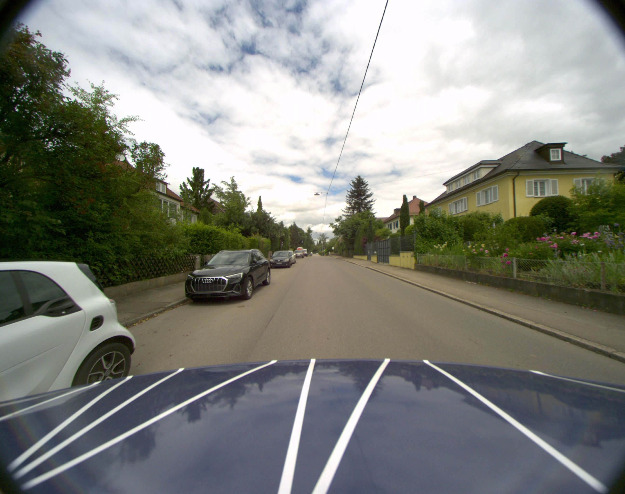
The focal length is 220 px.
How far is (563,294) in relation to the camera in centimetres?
522

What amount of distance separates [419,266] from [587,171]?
17.9 meters

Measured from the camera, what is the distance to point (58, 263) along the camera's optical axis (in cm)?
521

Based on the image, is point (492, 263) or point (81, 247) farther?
point (492, 263)

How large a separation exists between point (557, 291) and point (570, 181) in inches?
794

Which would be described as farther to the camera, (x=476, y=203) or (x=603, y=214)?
(x=476, y=203)

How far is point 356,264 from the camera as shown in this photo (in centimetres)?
2122

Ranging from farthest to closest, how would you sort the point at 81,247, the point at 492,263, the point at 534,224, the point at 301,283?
the point at 534,224 → the point at 301,283 → the point at 492,263 → the point at 81,247

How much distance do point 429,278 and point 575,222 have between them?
10420 millimetres

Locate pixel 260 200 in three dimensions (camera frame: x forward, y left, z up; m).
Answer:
(46.66, 11.38, 10.35)

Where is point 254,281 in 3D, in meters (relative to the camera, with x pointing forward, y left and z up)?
(7.59, 2.04, -1.12)

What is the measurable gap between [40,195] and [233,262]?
564cm

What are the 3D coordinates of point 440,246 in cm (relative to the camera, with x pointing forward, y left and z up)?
(1281, -742, 17)

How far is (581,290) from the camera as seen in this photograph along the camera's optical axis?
499 cm

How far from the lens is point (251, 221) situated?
28655 millimetres

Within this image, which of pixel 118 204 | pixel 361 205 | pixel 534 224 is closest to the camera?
pixel 118 204

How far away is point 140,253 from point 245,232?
22.1 metres

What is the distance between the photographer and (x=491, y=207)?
19.6 metres

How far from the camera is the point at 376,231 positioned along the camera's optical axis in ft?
93.9

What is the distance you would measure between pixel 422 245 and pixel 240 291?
10.9 metres

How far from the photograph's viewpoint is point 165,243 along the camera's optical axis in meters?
9.92

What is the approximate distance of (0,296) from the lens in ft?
5.61

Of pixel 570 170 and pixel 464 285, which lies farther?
pixel 570 170
